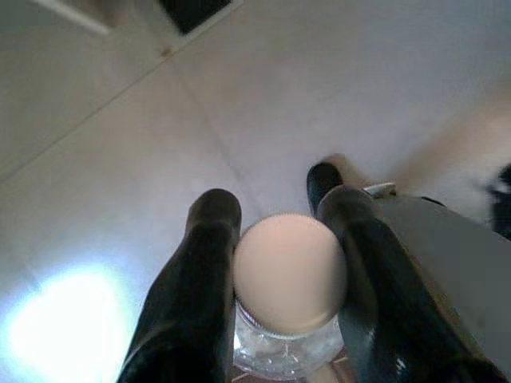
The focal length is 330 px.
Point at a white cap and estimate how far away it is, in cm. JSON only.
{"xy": [290, 263], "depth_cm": 7.5}
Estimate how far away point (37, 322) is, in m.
0.70
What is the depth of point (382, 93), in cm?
57.5
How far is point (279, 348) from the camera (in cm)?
9.9
